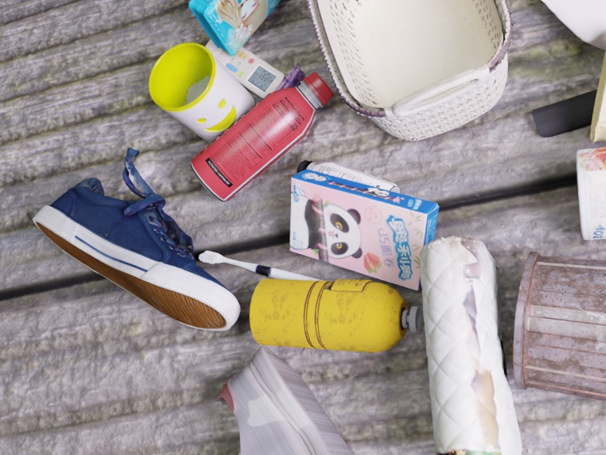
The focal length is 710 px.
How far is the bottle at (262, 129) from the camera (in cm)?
80.2
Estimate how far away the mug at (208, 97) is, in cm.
81.5
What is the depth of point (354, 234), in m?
0.708
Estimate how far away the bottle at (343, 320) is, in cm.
70.8
